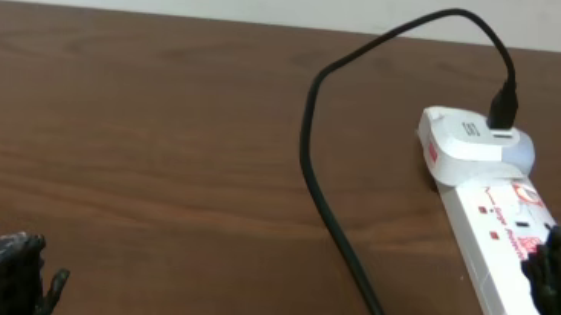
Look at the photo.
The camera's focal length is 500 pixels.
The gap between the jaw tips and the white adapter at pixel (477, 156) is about 26.9 centimetres.
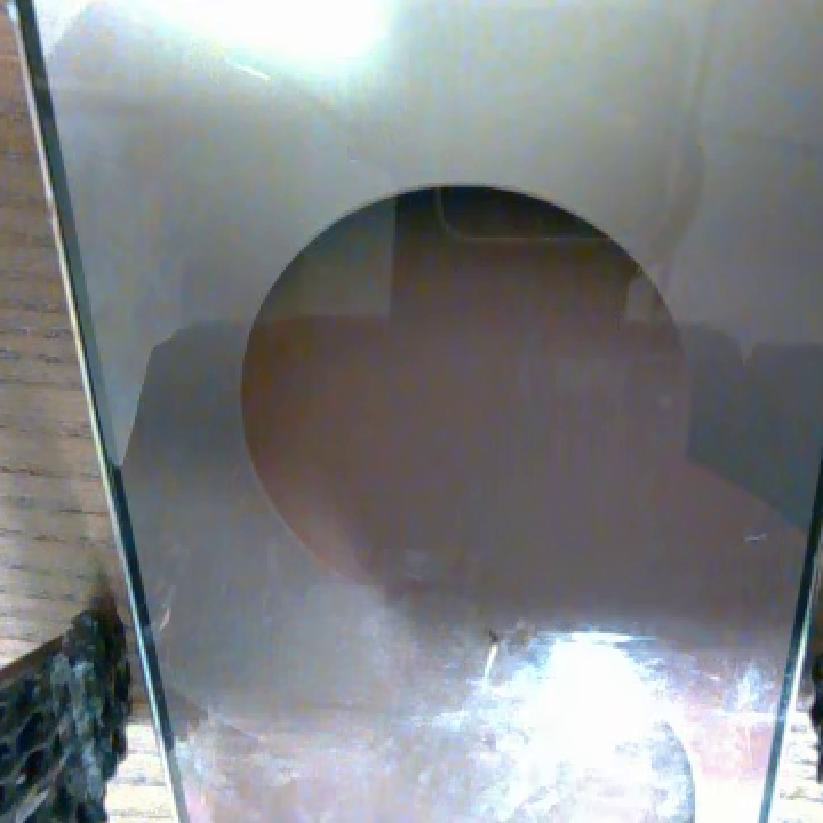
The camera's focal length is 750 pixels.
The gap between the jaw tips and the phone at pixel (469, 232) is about 5.6 centimetres.
